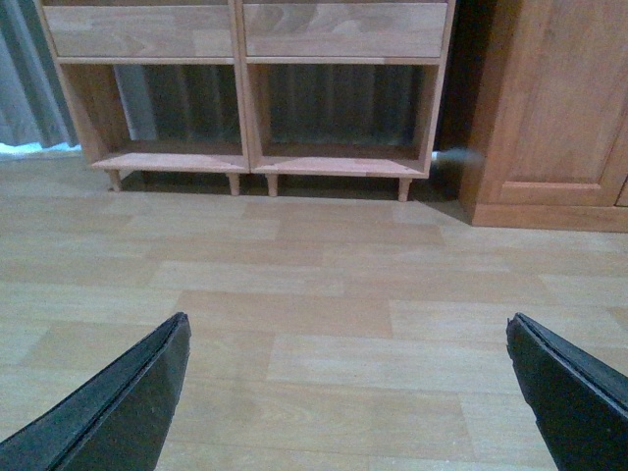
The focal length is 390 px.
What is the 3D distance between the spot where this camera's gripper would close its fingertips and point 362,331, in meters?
0.752

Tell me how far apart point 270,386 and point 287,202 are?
2.378 feet

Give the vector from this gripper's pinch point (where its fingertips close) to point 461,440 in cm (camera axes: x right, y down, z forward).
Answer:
(22.8, 29.8, 52.1)

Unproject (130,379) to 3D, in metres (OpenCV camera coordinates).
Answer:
(-0.035, 0.027, 0.074)

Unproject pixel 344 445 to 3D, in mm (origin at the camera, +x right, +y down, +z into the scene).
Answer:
(49, 327, 617)

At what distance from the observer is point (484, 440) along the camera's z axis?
2.033ft

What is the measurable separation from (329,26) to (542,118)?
0.644 meters

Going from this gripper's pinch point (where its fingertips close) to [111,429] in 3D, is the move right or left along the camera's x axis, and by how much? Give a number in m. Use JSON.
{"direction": "left", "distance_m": 0.044}

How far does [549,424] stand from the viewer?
0.279 feet

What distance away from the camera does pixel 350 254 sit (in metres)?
1.063

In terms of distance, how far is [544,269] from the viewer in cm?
100.1

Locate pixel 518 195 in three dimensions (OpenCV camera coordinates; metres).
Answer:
(0.619, -0.135, 1.177)

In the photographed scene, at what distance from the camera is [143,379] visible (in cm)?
7.7

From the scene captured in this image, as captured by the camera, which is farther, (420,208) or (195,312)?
(420,208)

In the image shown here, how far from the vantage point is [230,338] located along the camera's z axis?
81.2 cm

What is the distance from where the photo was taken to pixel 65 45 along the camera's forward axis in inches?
46.71

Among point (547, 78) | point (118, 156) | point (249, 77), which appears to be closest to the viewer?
point (547, 78)

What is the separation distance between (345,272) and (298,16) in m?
0.730

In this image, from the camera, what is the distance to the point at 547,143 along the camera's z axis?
3.603 feet

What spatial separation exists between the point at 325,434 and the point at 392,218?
745mm

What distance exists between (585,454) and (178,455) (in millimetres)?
655

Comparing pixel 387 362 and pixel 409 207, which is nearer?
pixel 387 362

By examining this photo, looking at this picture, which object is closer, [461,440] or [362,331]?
[461,440]

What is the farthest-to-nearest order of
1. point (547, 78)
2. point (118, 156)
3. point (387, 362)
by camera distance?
1. point (118, 156)
2. point (547, 78)
3. point (387, 362)

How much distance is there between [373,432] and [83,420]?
65.3 centimetres

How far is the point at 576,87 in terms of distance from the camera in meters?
1.014

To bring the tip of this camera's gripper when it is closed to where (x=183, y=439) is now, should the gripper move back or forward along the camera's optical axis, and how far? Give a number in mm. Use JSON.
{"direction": "forward", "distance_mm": 522}
